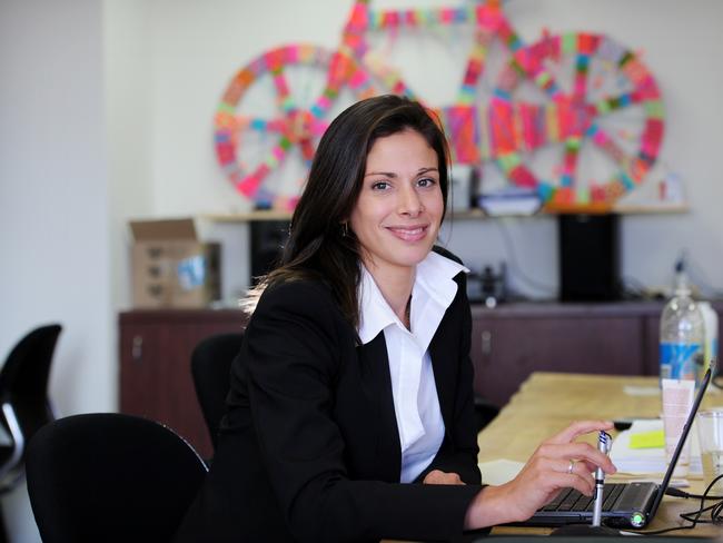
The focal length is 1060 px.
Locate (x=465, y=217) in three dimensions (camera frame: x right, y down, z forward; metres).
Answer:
(0.47, -0.25, 4.81)

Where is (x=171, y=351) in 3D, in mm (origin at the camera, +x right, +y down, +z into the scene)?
(-826, 346, 4609)

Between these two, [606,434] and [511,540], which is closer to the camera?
[511,540]

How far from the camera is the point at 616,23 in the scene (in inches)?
190

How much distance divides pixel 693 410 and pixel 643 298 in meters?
3.15

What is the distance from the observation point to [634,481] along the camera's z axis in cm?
182

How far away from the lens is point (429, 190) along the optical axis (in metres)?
1.89

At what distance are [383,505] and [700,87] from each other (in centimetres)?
382

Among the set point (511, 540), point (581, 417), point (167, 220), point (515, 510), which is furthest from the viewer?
point (167, 220)

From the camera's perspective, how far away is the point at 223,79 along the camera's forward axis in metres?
5.11

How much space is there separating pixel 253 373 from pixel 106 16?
342 cm

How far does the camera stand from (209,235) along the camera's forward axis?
5.12 m

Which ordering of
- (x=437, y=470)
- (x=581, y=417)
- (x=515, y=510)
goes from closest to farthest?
(x=515, y=510) → (x=437, y=470) → (x=581, y=417)

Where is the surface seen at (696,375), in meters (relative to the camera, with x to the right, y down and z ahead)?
(0.84, 0.26, 2.66)

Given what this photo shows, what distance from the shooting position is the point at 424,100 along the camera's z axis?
493 cm

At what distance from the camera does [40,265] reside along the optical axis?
15.6 ft

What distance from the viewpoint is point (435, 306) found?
1.97 meters

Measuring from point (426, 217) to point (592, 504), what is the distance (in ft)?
1.86

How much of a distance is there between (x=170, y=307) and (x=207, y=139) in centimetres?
92

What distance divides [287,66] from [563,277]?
164cm

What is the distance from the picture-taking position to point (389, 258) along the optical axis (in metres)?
1.86

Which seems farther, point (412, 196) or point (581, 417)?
point (581, 417)

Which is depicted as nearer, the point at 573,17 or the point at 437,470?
the point at 437,470
